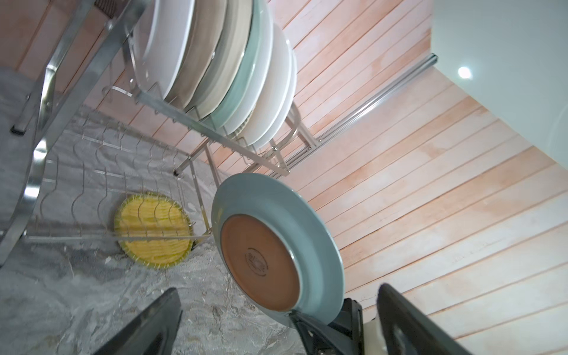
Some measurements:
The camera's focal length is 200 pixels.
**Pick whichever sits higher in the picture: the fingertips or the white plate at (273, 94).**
the white plate at (273, 94)

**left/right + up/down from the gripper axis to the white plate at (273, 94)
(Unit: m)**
0.003 left, 0.066 up

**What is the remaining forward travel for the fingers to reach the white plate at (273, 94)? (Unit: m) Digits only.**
0.248

